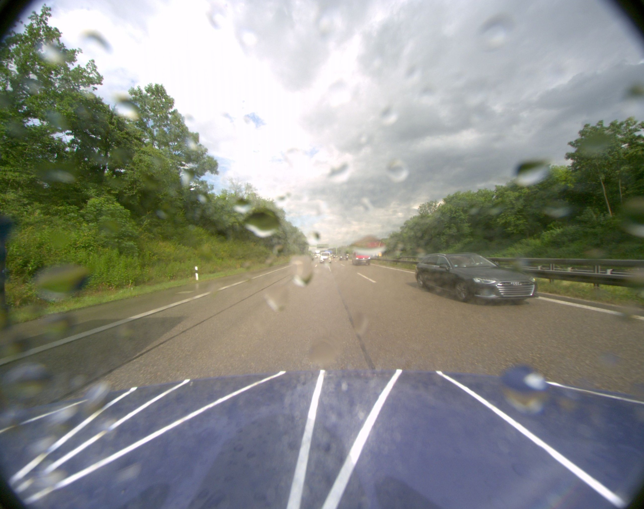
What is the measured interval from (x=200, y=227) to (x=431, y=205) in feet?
229

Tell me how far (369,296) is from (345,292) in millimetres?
1295

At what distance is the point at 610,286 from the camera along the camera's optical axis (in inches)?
247

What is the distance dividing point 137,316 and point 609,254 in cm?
4293

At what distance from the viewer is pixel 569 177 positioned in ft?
131

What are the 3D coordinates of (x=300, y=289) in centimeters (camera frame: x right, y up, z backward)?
(-111, -157, -1081)

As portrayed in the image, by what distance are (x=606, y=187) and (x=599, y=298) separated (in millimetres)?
46956

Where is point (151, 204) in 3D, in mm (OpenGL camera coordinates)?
(-16515, 5034, -21800)

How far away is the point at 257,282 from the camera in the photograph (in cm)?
1432

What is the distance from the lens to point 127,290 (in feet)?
41.5

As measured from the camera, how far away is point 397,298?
318 inches

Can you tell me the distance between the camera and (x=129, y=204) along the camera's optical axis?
72.3 feet

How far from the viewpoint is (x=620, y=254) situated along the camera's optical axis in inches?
989

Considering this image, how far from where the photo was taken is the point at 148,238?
2018cm

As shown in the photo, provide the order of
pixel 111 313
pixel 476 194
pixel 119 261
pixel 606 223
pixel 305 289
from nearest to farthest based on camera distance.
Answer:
pixel 111 313 < pixel 305 289 < pixel 119 261 < pixel 606 223 < pixel 476 194

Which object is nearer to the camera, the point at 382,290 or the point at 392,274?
the point at 382,290

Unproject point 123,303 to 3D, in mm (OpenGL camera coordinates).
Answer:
(-8263, -1934, -9348)

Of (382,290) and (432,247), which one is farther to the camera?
(432,247)

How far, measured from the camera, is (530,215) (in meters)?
39.2

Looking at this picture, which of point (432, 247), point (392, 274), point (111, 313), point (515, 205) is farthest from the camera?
point (432, 247)

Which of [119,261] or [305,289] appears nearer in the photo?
[305,289]

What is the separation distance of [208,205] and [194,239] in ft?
26.6

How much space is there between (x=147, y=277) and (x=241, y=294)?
878 cm
